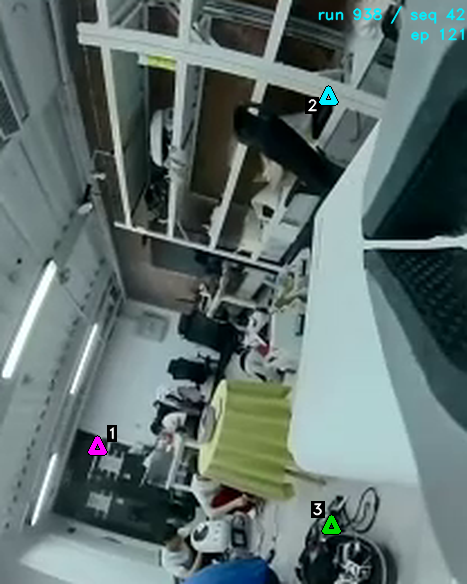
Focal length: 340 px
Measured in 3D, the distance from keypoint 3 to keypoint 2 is 7.5 feet.
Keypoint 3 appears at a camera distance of 5.6 feet.
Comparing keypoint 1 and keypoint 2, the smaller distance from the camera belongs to keypoint 2.
